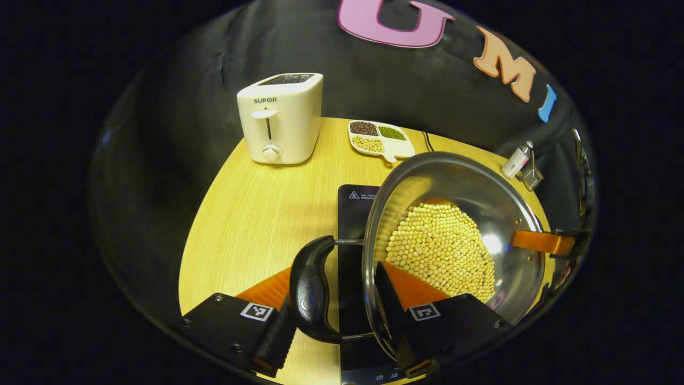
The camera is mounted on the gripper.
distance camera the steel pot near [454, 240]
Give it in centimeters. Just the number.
17.8

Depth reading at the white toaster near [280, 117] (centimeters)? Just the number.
20.6

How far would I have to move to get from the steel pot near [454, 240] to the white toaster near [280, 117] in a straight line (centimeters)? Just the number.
29.9

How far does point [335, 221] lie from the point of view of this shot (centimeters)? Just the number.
23.2

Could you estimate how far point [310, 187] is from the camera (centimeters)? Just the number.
26.4

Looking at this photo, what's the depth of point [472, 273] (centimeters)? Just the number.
14.6

